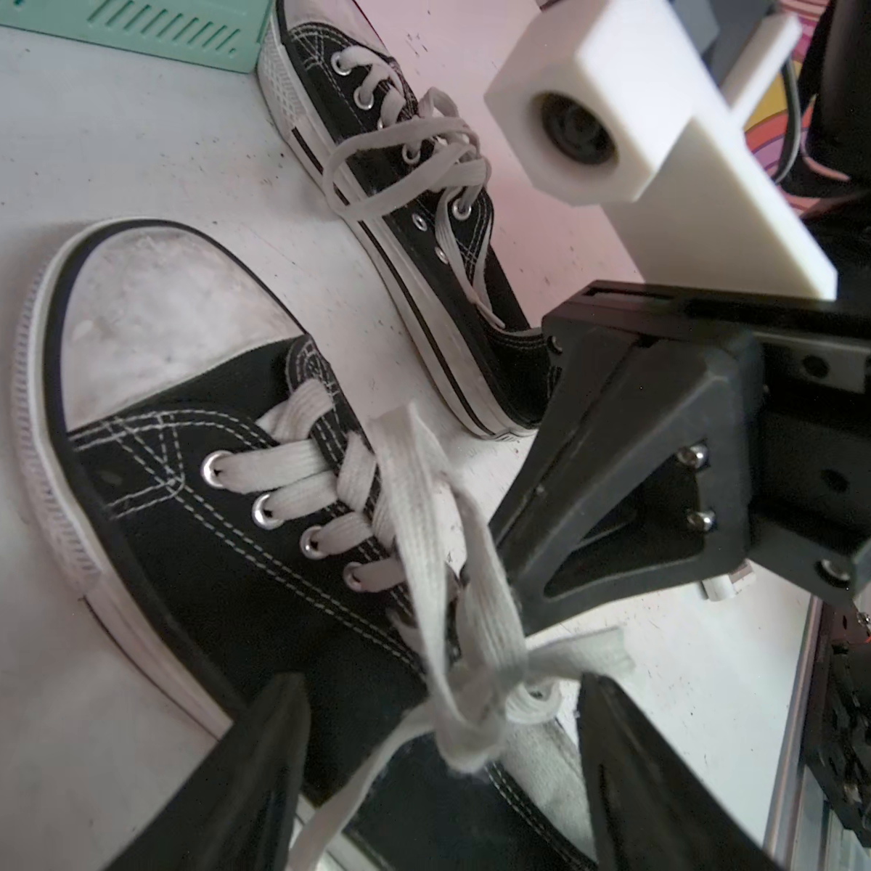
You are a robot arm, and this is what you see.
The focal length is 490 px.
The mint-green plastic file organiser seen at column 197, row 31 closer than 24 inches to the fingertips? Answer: yep
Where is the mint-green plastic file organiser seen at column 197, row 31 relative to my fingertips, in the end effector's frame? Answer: left: 4.1 inches, then up: 5.4 inches, then forward: 7.8 inches
